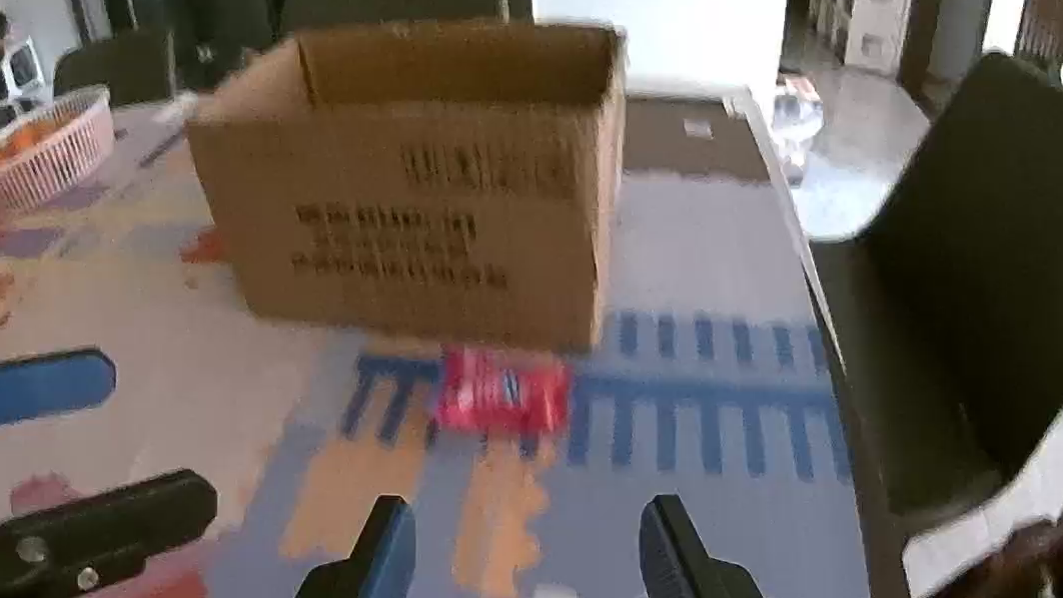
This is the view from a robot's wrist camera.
farther item, the pink-white slatted basket located at (20, 185) vs the cardboard box located at (426, 180): The pink-white slatted basket.
the small dark red snack packet located at (487, 394) z-depth: 11.8 inches.
the small dark red snack packet located at (487, 394) overall length: 2.5 inches.
estimated width of the small dark red snack packet located at (487, 394): 1.5 inches.
range the cardboard box located at (426, 180) to the small dark red snack packet located at (487, 394): 4.2 inches.
